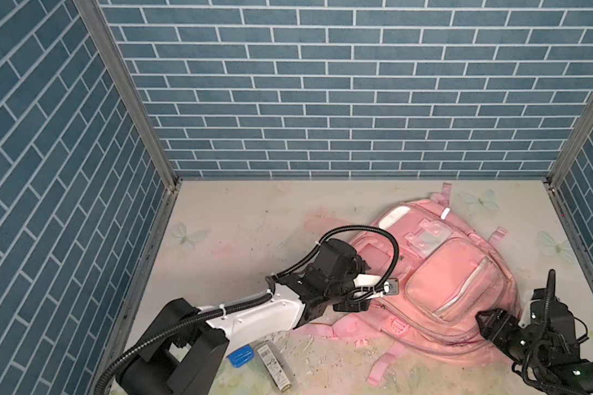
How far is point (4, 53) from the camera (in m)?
0.663
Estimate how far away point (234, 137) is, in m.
1.148
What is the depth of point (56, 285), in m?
0.774
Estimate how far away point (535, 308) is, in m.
0.667
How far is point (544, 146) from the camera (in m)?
1.184
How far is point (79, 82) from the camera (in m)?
0.852
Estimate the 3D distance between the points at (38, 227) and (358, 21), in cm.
75.9
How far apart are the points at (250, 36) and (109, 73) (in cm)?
35.6
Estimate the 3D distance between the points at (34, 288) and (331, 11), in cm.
79.7
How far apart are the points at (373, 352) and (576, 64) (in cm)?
84.7
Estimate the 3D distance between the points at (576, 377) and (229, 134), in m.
0.986
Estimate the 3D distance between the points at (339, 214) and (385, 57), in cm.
43.5
